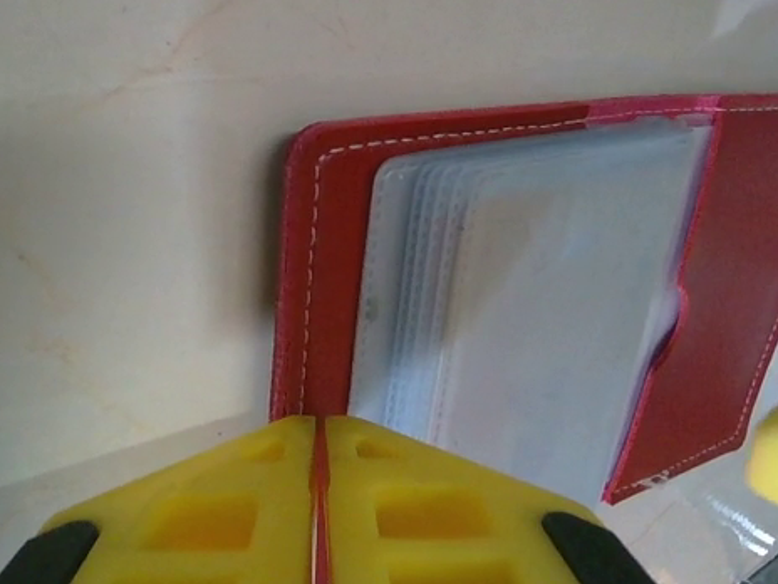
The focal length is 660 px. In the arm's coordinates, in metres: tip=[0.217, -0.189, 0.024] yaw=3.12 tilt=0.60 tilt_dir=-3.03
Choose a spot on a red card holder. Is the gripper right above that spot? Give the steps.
Red card holder: at (775, 150)
Spot straight below the gripper: (288, 416)
Error right in the picture ≈ 0.123 m
Error up in the picture ≈ 0.023 m
Picture right, in the arm's axes = (cos(yaw), sin(yaw)) = (cos(3.12), sin(3.12)) = (-1.000, 0.022)
Picture up, in the arm's axes = (-sin(yaw), cos(yaw)) = (-0.022, -1.000)
Move = error right × picture right + error up × picture up = 0.123 × (-1.000, 0.022) + 0.023 × (-0.022, -1.000) = (-0.124, -0.020) m
Target = tip + move = (0.217, -0.189) + (-0.124, -0.020) = (0.093, -0.209) m
Distance to move = √((-0.124)² + (-0.020)²) = 0.126 m
Lined up (within 0.02 m)? 0.126 ≥ 0.02, so no
